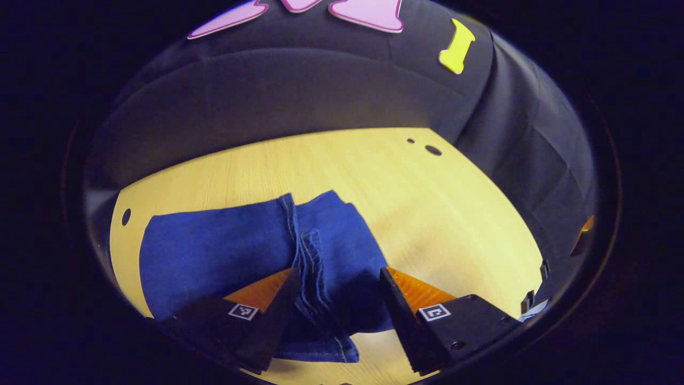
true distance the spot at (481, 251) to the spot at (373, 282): 23.7 centimeters
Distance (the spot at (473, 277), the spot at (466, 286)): 2.8 centimeters
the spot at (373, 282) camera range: 16.5 centimeters
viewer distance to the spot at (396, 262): 19.9 centimeters
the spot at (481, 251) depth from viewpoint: 22.5 centimeters
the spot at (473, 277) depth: 18.5 centimeters
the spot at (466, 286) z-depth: 17.4 centimeters
